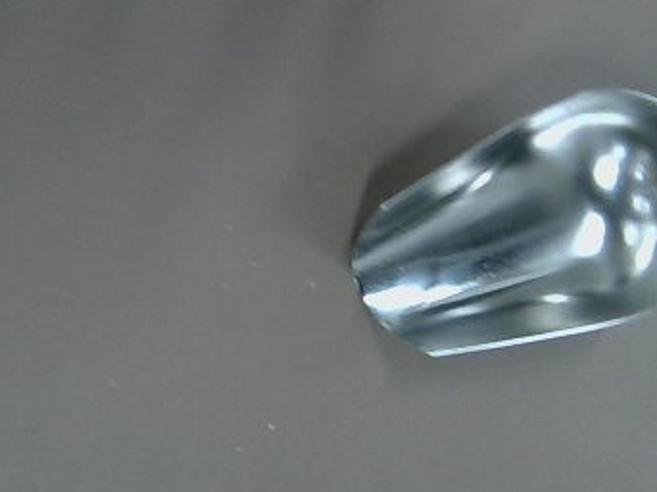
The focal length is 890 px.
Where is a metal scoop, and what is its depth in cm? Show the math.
Location: (561, 227)
Edge pixels: (548, 108), (648, 310)
Size in pixels = √((648 - 548)² + (310 - 108)²) = 225 px
True size ≈ 9.6 cm
Distance from the camera = focal length · true size / size in pixels = 890 · 9.6 / 225 = 38.0 cm
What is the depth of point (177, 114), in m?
0.363
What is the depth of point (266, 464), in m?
0.377
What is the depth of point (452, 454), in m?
0.396
